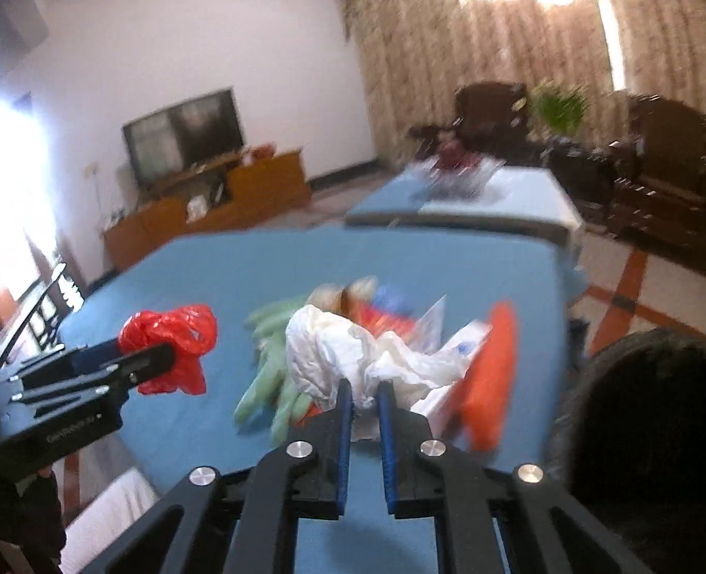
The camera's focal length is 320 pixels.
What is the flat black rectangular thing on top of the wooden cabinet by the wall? It is a television.
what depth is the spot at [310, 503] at roughly 6 centimetres
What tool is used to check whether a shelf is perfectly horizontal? A spirit level
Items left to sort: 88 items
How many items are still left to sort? 88 items
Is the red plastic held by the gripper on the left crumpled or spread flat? Crumpled
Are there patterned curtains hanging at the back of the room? Yes, patterned curtains hang along the back wall.
